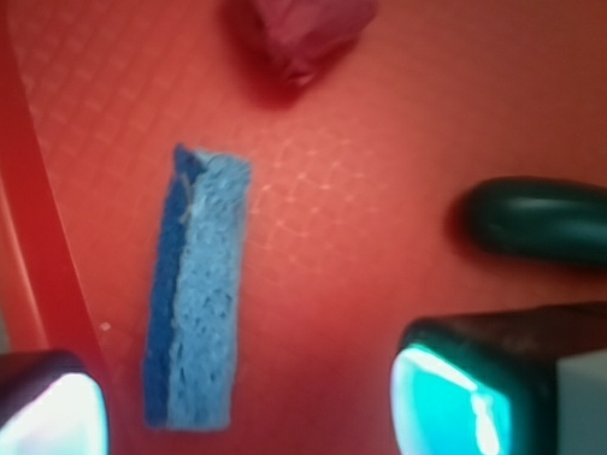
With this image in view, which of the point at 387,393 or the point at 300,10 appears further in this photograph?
the point at 387,393

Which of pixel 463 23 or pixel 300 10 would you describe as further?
pixel 463 23

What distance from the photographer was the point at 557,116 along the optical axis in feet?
0.484

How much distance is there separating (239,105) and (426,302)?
0.282 feet

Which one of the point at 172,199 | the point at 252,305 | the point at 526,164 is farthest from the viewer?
the point at 526,164

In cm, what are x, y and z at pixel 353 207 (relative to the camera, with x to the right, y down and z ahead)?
(1.6, -0.6, 12.8)

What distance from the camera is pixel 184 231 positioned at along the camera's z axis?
0.090 meters

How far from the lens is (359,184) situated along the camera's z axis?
0.130 metres

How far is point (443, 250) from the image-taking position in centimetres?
13.2

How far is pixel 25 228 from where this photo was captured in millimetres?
100

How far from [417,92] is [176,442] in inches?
5.31

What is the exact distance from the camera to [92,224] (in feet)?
0.370

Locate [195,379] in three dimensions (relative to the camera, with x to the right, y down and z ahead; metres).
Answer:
(-0.025, 0.035, 0.089)

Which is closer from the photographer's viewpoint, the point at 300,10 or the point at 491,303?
the point at 300,10

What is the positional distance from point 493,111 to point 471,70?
16mm

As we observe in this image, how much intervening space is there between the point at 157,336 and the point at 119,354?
3.1cm

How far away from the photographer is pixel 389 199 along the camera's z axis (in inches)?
5.15

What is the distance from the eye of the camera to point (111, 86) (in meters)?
0.119

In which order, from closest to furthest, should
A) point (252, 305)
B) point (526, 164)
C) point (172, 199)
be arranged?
point (172, 199)
point (252, 305)
point (526, 164)

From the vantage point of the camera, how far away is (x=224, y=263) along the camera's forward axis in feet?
0.303

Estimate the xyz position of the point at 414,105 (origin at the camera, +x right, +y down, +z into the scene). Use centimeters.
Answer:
(3.7, -4.1, 13.8)

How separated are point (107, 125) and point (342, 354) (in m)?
0.101
